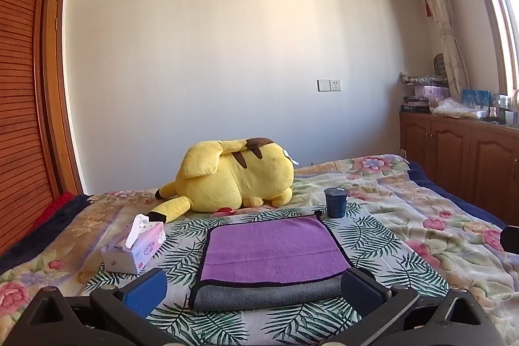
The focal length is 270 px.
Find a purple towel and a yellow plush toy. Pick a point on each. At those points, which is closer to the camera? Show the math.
Purple towel: at (272, 250), depth ≈ 56.1 cm
Yellow plush toy: at (235, 177), depth ≈ 85.2 cm
Comparison: 56.1 < 85.2
Closer to the camera: purple towel
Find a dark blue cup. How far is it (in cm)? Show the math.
Pixel: (335, 203)
Opposite edges: (335, 187), (335, 218)
Apparent span = 218 - 187 = 31 px
Physical span ≈ 8.3 cm
Distance = focal length × physical span / apparent span = 270 × 8.3 / 31 = 72.3 cm
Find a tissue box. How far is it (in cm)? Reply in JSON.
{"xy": [133, 250], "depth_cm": 50.0}
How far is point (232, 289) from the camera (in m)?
0.422
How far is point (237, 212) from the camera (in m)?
0.828
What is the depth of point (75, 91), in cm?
158.1
